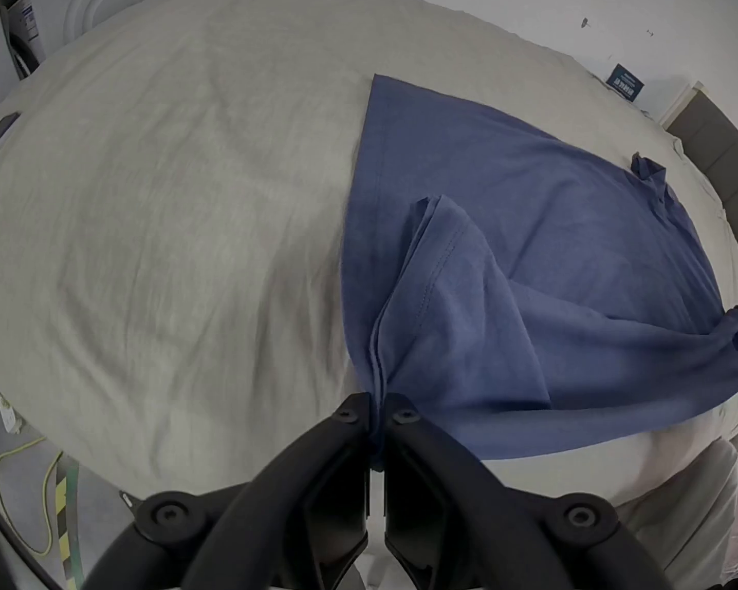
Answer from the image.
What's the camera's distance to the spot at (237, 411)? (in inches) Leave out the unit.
5.2
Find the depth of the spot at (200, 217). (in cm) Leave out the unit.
16.7
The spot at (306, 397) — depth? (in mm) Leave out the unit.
143
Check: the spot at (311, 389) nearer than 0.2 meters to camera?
yes
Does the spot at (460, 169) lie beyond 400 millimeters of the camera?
no
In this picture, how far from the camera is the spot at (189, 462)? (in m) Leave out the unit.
0.117
